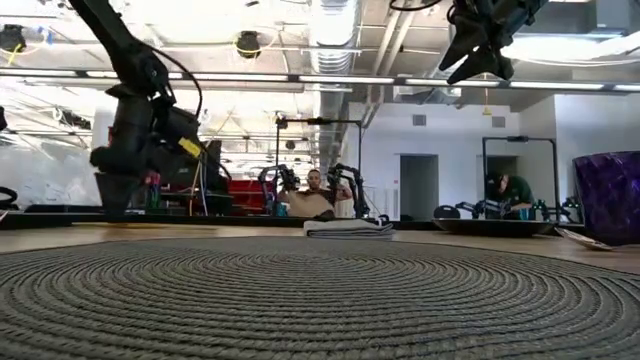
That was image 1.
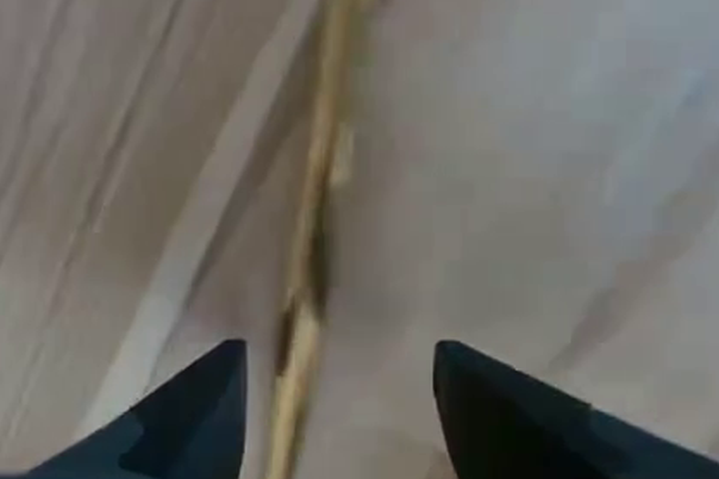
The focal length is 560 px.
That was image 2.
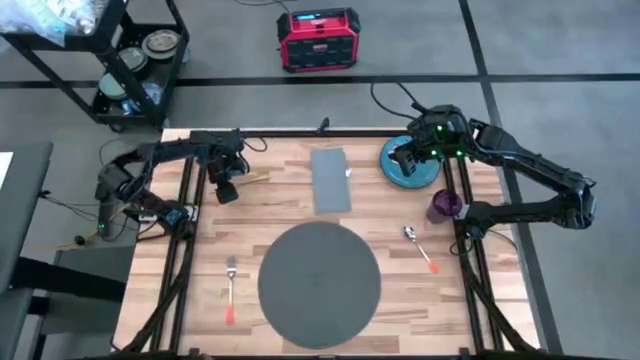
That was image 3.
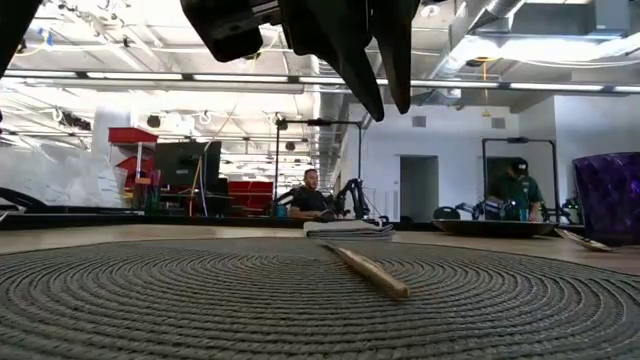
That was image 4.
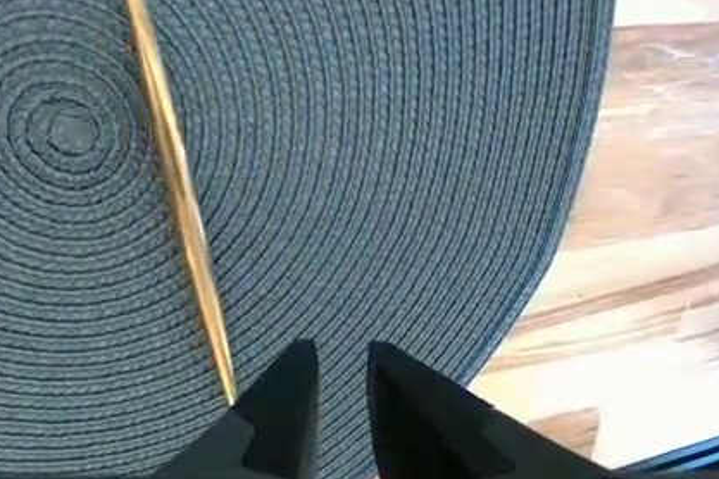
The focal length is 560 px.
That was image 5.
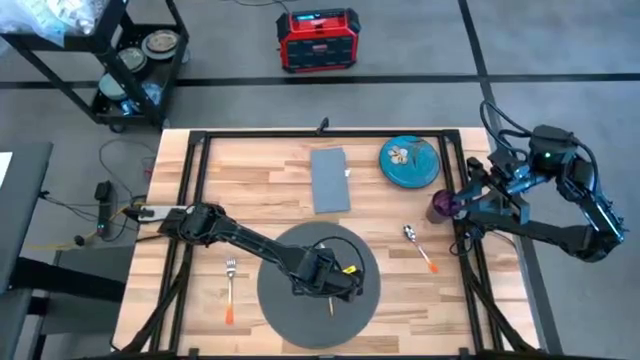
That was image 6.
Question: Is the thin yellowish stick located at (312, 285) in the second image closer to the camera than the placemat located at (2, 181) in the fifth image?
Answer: Yep

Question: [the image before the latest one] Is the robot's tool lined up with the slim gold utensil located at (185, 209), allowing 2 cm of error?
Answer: Nope

